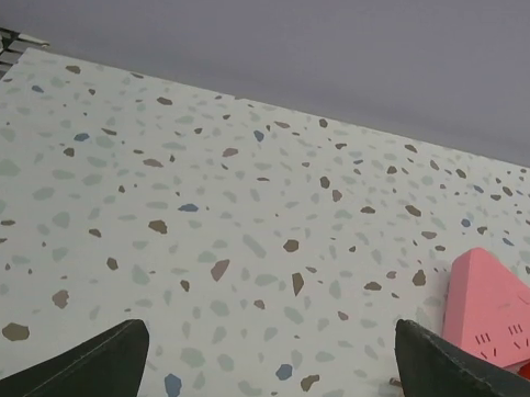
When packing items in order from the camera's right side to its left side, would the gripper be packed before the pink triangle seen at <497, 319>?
no
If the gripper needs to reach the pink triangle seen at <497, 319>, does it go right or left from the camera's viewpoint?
right
